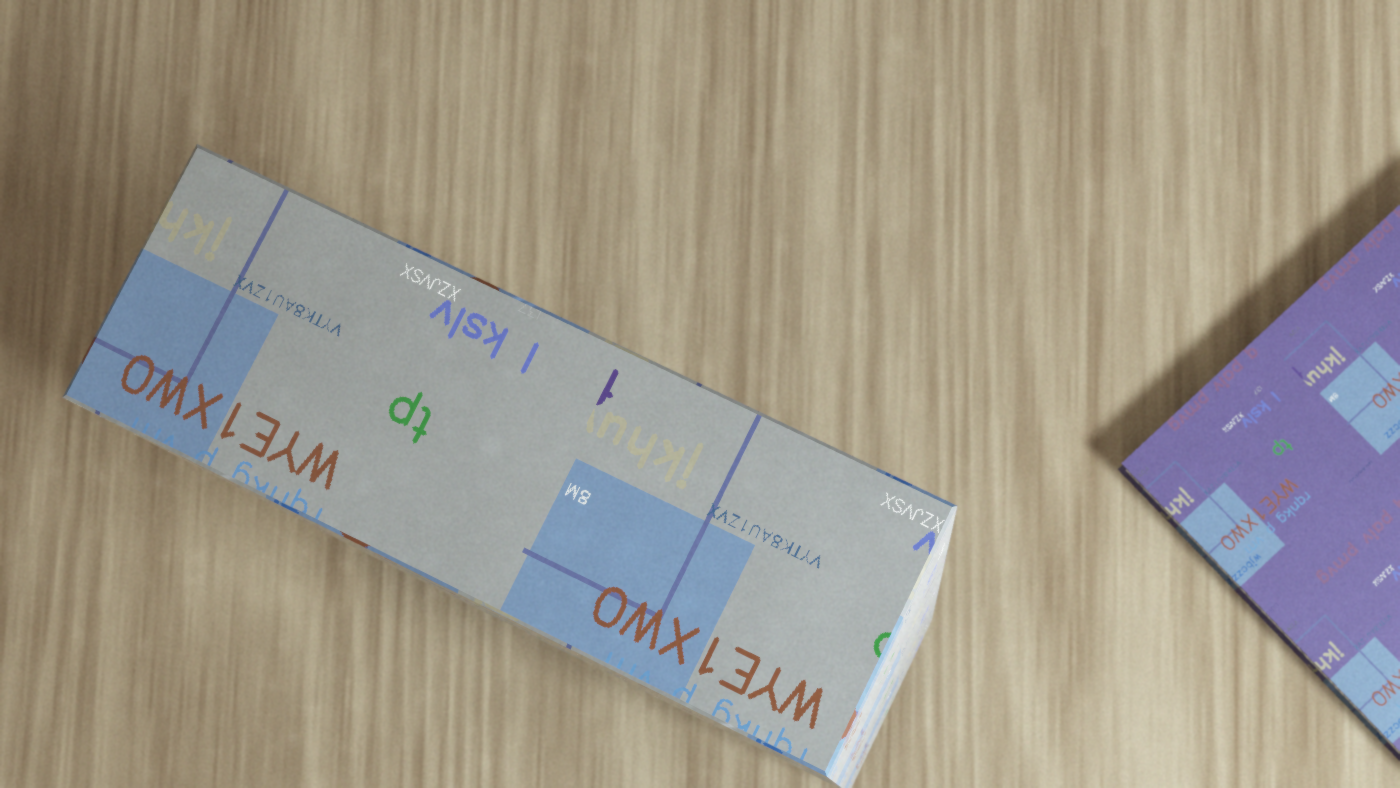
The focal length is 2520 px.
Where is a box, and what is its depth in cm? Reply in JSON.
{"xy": [523, 465], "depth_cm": 52.7}
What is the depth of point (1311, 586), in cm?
79.4
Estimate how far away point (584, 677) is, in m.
0.820
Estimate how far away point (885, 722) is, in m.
0.811
